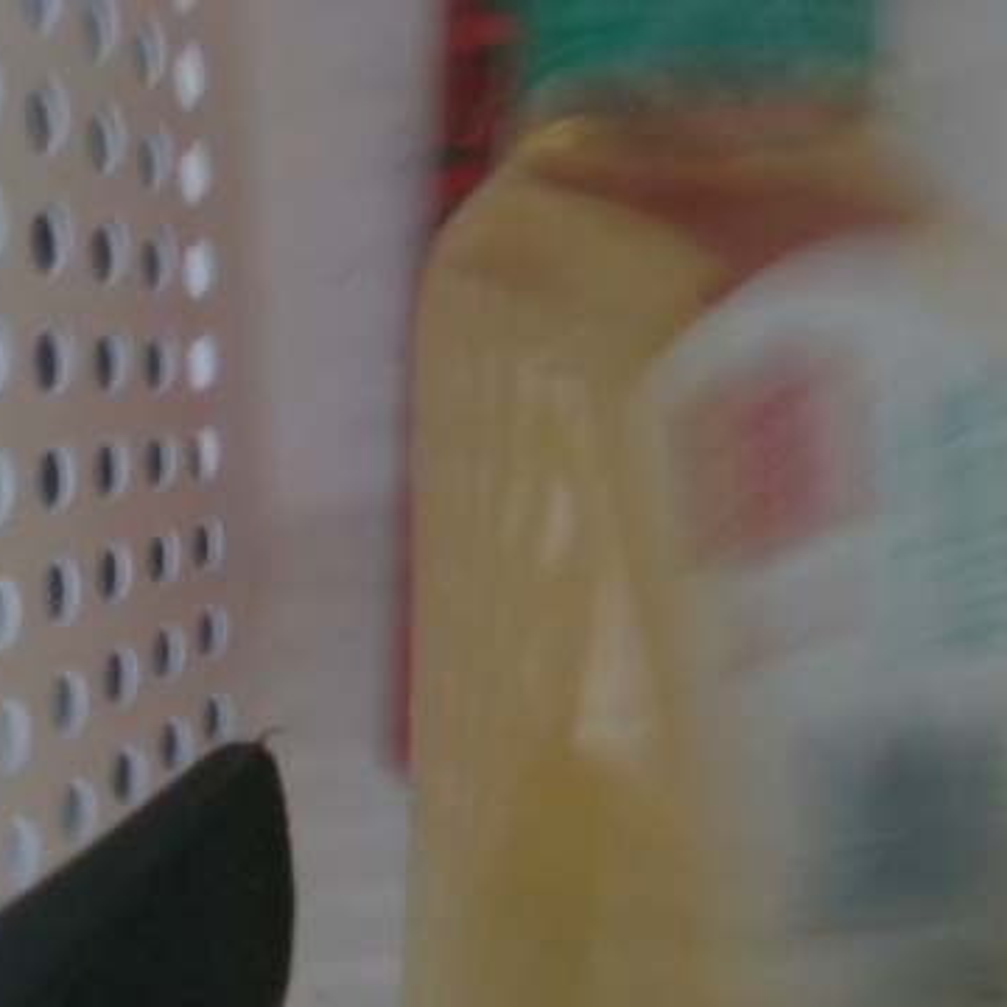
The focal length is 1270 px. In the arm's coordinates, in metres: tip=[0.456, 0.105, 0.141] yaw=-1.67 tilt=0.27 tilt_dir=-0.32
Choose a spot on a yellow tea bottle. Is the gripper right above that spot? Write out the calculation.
Yellow tea bottle: pixel (658, 532)
Going straight down, the gripper lands at: (655, 765)
Offset right in the image: about 0.002 m
Offset up in the image: about 0.025 m
Image right, in the arm's axes = (cos(yaw), sin(yaw)) = (cos(-1.67), sin(-1.67)) = (-0.099, -0.995)
Image up, in the arm's axes = (-sin(yaw), cos(yaw)) = (0.995, -0.099)
Move = offset right * image right + offset up * image up = 0.002 * (-0.099, -0.995) + 0.025 * (0.995, -0.099) = (0.025, -0.004) m
Target = tip + move = (0.456, 0.105) + (0.025, -0.004) = (0.481, 0.101) m
Length of the move = sqrt(0.025^2 + (-0.004)^2) = 0.025 m
Lined up (within 0.02 m)? 0.025 >= 0.02, so no
